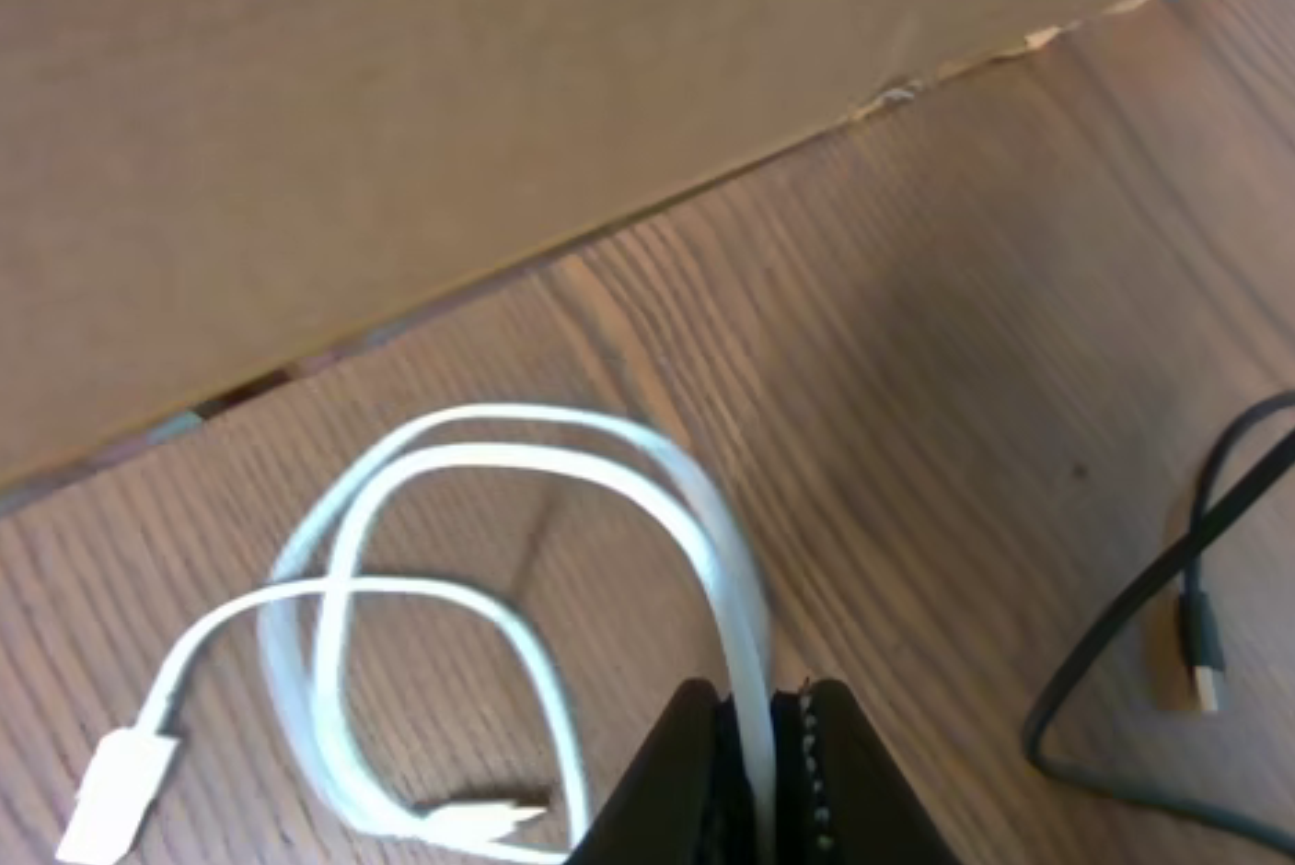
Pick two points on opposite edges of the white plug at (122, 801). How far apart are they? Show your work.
Actual span ≈ 1.6 cm
Edges: (80, 783), (146, 812)
Span in pixels = √((146 − 80)² + (812 − 783)²) = 72 px
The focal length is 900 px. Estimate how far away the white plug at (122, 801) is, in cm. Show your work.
Distance = focal length × actual span / span in pixels = 900 × 1.6 / 72 = 20.0 cm
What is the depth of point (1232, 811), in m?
0.26
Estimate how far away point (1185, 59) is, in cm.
35.2
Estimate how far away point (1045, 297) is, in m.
0.30
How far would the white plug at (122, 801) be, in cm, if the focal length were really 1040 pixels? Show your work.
Distance = focal length × actual span / span in pixels = 1040 × 1.6 / 72 = 23.1 cm
